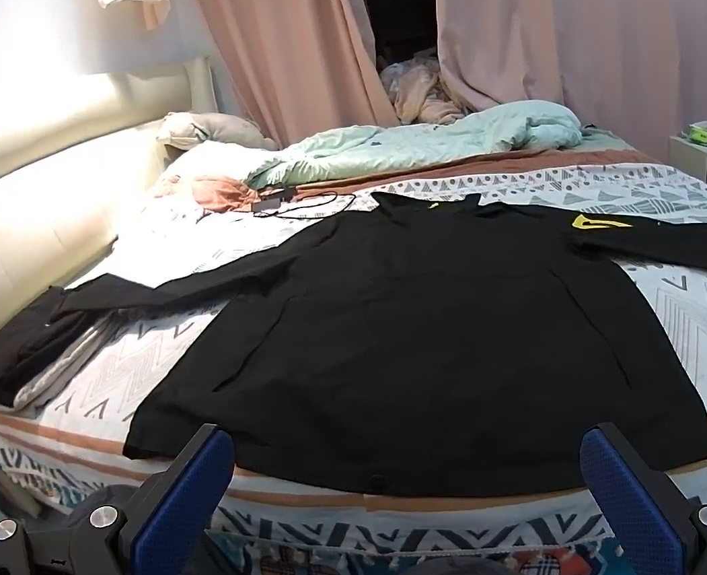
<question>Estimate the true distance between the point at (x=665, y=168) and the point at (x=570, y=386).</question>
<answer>36.7in</answer>
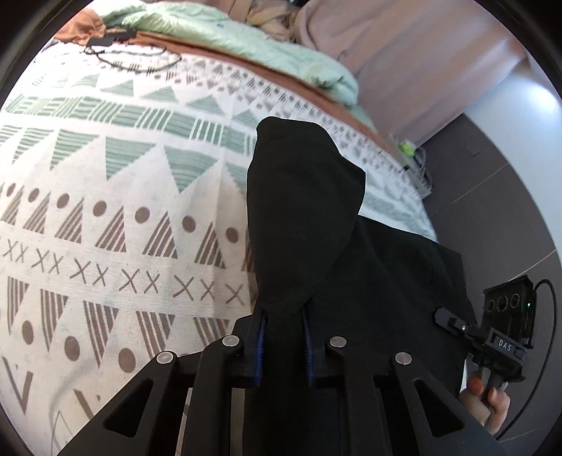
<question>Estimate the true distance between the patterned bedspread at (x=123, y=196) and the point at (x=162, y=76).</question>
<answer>12.0in</answer>
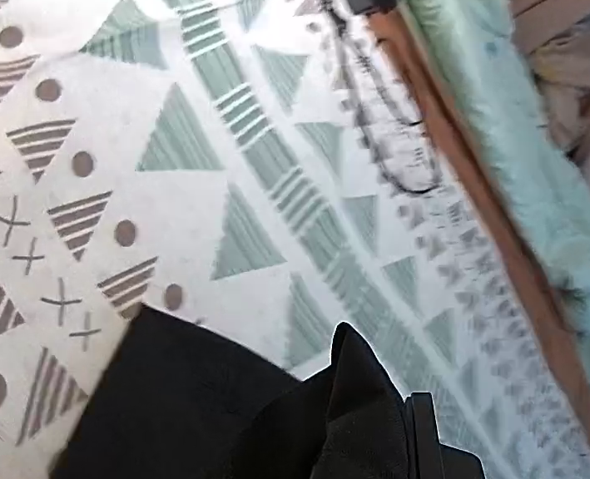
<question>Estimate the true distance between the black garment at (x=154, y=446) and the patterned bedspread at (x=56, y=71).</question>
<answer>8.0in</answer>
